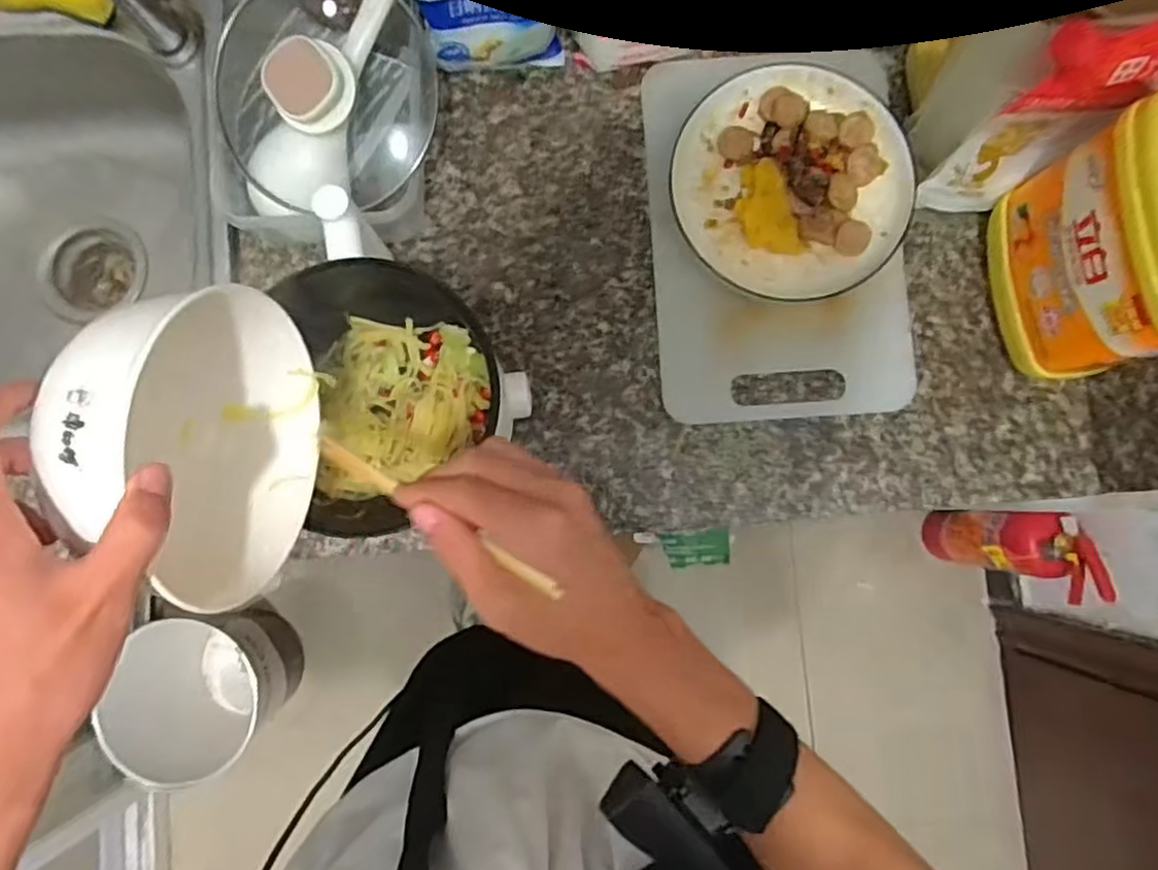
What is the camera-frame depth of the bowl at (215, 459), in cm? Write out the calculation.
Edges: (203, 288), (201, 613)
Real span across the view: about 16.0 cm
Span in the image = sqrt((203 - 201)^2 + (613 - 288)^2) = 325 px
Focal length: about 710 px
Distance from the camera = focal length * real span / span in the image = 710 * 16.0 / 325 = 35.0 cm
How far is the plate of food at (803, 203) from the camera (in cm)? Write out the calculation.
Edges: (670, 182), (916, 182)
Real span across the view: about 19.5 cm
Span in the image = 916 - 670 = 246 px
Distance from the camera = focal length * real span / span in the image = 710 * 19.5 / 246 = 56.3 cm
